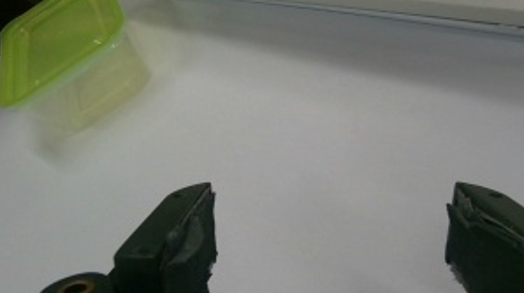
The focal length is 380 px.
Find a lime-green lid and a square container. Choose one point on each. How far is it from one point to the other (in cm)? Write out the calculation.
Lime-green lid: at (43, 35), depth ≈ 32.8 cm
Square container: at (71, 71), depth ≈ 27.1 cm
Difference across the image ≈ 7.6 cm
Depth difference = 32.8 − 27.1 = 5.7 cm
Straight-line distance = √(difference across the image² + depth difference²) = √(7.6² + 5.7²) = 9.5 cm
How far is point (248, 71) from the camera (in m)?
0.271
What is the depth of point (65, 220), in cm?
25.5
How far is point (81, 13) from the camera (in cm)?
31.8
